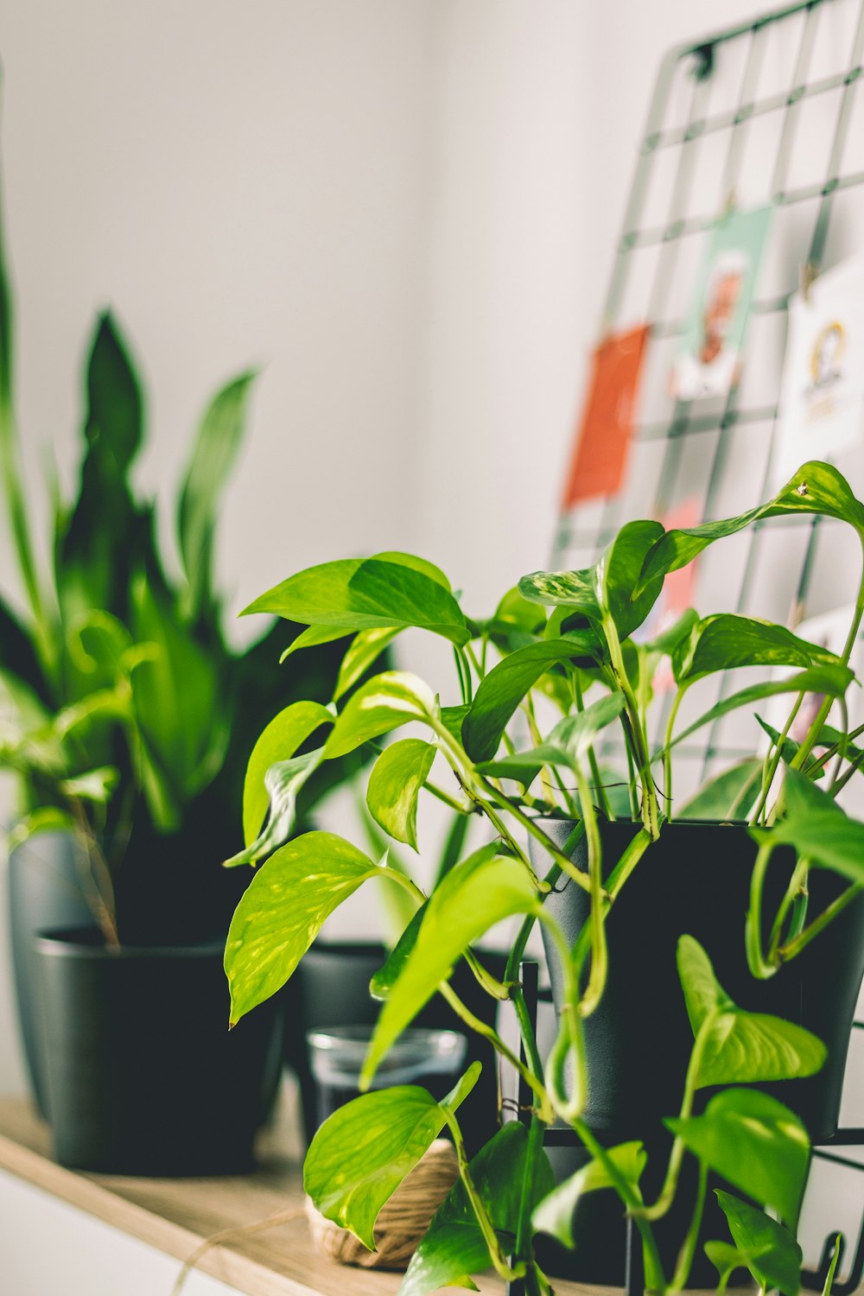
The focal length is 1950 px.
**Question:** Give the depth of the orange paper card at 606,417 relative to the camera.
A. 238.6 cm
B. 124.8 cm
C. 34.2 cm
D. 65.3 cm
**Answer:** B

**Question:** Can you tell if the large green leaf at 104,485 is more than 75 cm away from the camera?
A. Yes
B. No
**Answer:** A

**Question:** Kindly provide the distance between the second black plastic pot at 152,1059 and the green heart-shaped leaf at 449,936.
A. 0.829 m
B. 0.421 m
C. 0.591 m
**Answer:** B

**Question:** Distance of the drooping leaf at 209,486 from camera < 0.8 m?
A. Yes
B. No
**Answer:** B

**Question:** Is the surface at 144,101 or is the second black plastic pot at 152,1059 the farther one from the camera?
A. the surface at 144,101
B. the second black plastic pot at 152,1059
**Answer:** A

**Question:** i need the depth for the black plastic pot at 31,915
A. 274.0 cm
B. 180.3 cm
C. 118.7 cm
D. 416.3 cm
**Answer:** C

